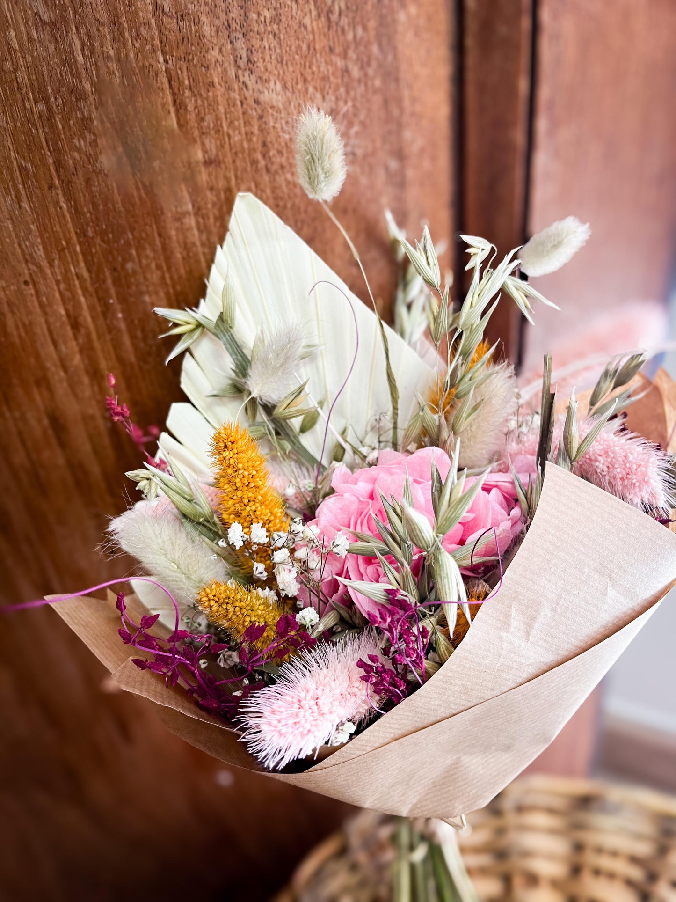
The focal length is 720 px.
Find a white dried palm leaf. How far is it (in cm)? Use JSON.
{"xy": [273, 305], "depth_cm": 23.2}
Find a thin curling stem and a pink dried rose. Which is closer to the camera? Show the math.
Thin curling stem: at (380, 321), depth ≈ 22.3 cm
Pink dried rose: at (391, 485), depth ≈ 19.2 cm
Compare the depths: 19.2 < 22.3
Closer: pink dried rose
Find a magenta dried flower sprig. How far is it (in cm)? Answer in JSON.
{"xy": [182, 662], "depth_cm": 19.2}
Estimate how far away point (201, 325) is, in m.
0.228
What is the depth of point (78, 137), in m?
0.219
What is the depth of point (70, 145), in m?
0.219
